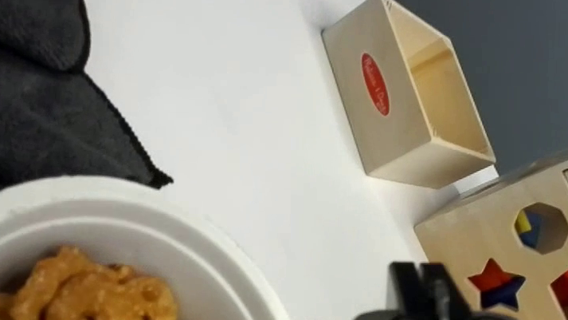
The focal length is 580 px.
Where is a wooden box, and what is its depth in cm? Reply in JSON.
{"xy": [411, 110], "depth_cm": 43.7}
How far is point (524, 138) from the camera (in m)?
1.417
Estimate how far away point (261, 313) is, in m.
0.230
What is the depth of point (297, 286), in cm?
34.7
